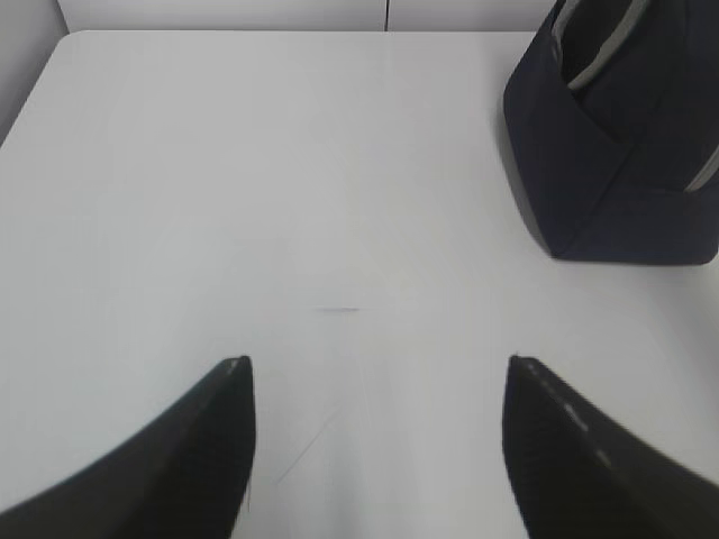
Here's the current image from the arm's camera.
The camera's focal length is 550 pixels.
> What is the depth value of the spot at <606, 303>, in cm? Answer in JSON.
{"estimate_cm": 40.3}
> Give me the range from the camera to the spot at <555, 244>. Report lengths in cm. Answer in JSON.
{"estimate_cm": 42.9}
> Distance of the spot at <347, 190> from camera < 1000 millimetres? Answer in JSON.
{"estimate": true}
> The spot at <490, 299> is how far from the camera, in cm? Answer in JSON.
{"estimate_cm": 40.4}
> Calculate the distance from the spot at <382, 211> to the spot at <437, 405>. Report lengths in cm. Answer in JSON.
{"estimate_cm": 17.0}
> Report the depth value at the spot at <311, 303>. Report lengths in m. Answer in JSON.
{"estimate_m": 0.396}
